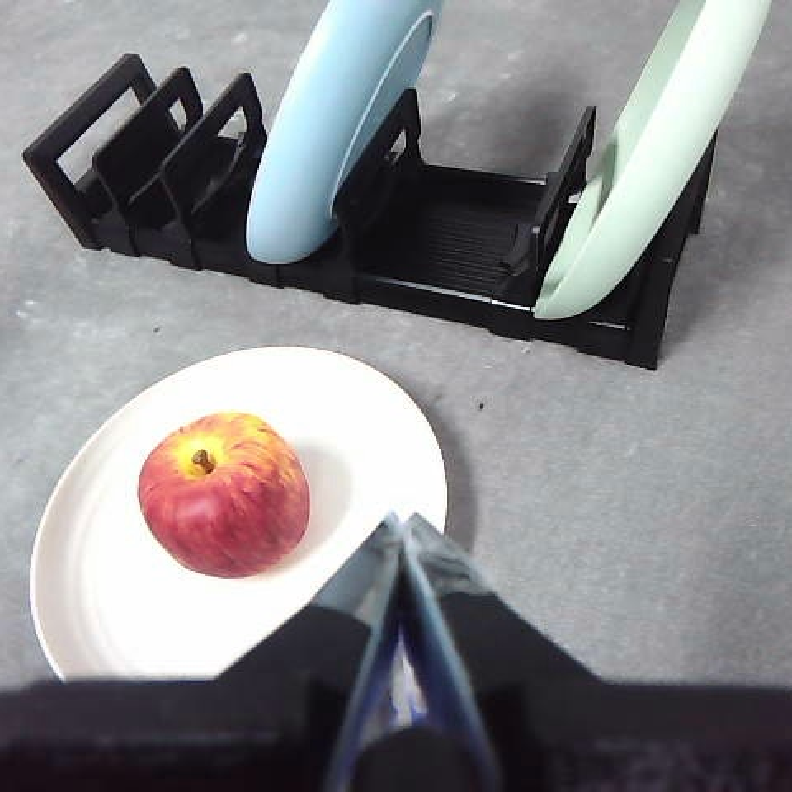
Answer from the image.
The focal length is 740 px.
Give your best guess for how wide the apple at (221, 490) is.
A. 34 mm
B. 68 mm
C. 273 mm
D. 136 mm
B

